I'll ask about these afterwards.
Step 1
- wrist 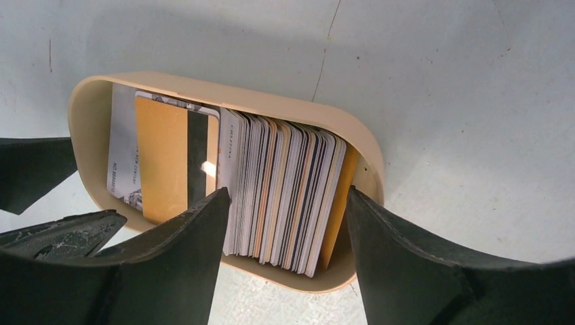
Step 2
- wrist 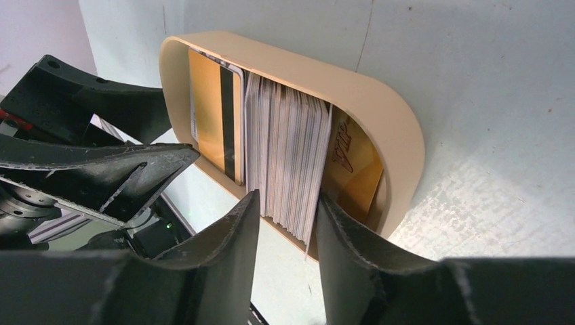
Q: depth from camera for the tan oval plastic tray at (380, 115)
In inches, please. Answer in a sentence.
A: The camera is separated from the tan oval plastic tray at (380, 115) by 4.4 in.
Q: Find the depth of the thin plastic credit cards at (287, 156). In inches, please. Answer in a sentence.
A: The camera depth at the thin plastic credit cards at (287, 156) is 5.8 in.
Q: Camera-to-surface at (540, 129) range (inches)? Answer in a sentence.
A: From where the picture was taken, the surface at (540, 129) is about 4.2 in away.
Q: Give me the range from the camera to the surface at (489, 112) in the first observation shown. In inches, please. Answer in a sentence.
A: The surface at (489, 112) in the first observation shown appears at a camera distance of 5.6 in.
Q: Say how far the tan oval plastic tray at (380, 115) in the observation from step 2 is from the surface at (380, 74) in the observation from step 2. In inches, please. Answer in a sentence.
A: The distance from the tan oval plastic tray at (380, 115) in the observation from step 2 to the surface at (380, 74) in the observation from step 2 is 1.6 in.
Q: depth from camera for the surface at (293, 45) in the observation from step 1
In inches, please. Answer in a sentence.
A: The surface at (293, 45) in the observation from step 1 appears at a camera distance of 6.3 in.
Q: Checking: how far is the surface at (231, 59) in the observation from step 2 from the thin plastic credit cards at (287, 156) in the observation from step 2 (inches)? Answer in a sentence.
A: The distance of the surface at (231, 59) in the observation from step 2 from the thin plastic credit cards at (287, 156) in the observation from step 2 is about 2.1 in.
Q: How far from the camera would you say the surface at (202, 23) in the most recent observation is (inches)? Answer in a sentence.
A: The surface at (202, 23) in the most recent observation lies at roughly 8.9 in from the camera.
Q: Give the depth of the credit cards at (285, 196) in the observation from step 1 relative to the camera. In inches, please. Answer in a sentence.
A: The depth of the credit cards at (285, 196) in the observation from step 1 is 5.9 in.
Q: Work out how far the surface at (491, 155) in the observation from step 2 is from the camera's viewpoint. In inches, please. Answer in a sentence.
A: Looking through the camera, the surface at (491, 155) in the observation from step 2 is about 4.8 in away.
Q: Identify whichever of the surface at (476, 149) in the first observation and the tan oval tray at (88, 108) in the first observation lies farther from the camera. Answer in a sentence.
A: Comparing how far the surface at (476, 149) in the first observation and the tan oval tray at (88, 108) in the first observation are from the camera, the farther is the tan oval tray at (88, 108) in the first observation.
